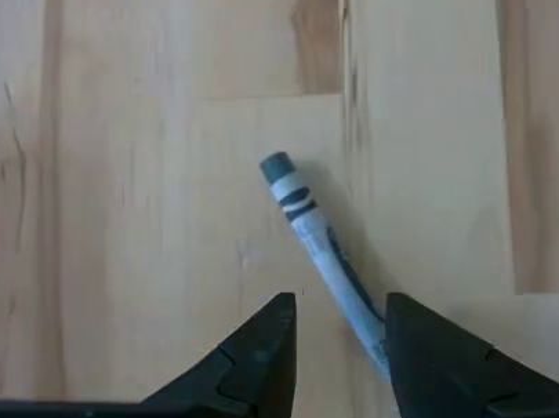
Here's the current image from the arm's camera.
The fingertips would come level with the crayon near (316, 242) after a forward move of 0.011 m.
